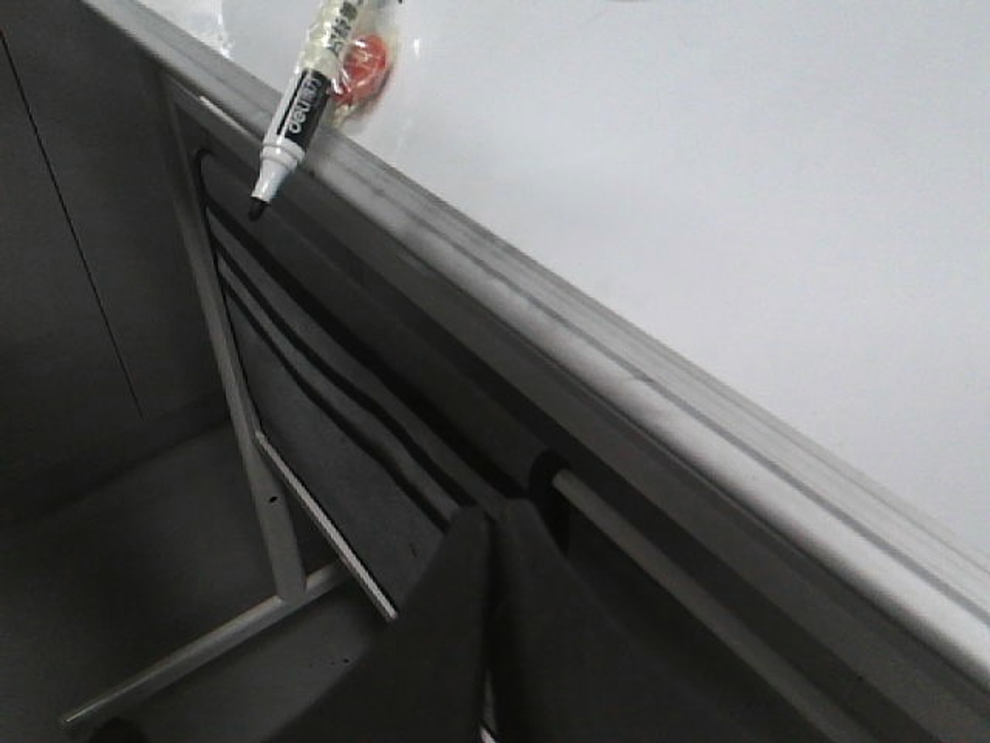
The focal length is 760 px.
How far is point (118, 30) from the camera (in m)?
0.436
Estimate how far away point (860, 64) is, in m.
0.195
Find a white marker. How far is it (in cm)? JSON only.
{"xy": [320, 58], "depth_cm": 27.9}
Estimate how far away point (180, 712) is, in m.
0.991
